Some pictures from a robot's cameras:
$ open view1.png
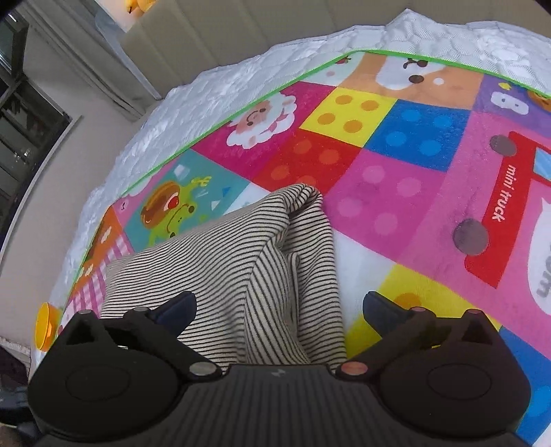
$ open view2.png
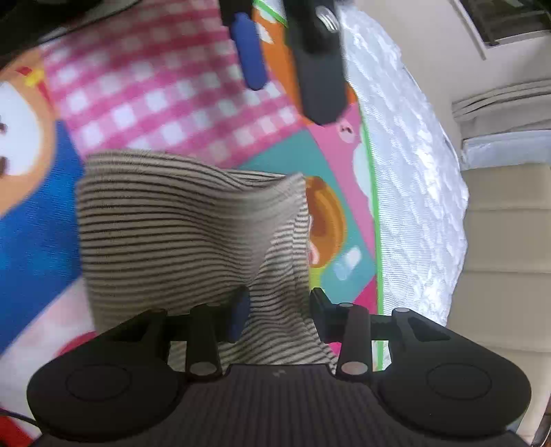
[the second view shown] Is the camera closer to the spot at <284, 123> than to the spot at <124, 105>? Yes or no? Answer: No.
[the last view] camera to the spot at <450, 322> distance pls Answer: ~0.479 m.
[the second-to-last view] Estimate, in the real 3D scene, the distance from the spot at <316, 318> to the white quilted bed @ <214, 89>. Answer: ~0.583 m.
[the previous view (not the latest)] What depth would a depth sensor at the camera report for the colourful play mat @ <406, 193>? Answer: ~0.202 m.
